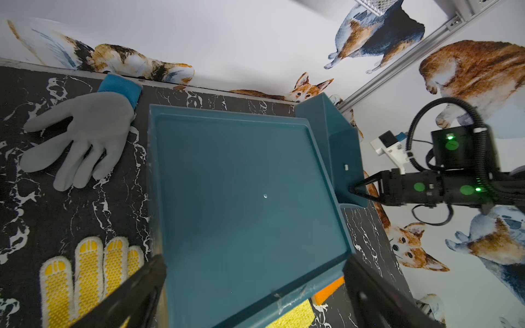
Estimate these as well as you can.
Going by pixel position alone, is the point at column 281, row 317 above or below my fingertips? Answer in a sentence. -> In the photo, the point at column 281, row 317 is below the fingertips.
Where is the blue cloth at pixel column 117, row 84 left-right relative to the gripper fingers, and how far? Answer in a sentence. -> The lateral shift required before the jaws line up with the blue cloth at pixel column 117, row 84 is 27 centimeters left.
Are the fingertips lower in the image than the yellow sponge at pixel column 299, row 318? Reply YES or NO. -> NO.
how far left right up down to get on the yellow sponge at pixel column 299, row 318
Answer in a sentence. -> Getting the TCP in line with the yellow sponge at pixel column 299, row 318 takes 9 centimeters right and 33 centimeters down.
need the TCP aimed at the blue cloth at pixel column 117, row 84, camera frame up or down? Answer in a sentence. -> Per the wrist feed, pointing the jaws at the blue cloth at pixel column 117, row 84 needs a move up.
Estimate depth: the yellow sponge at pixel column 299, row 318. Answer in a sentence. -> Looking through the camera, the yellow sponge at pixel column 299, row 318 is about 36 centimeters away.
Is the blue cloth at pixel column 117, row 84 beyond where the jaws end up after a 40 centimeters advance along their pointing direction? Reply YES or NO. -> NO
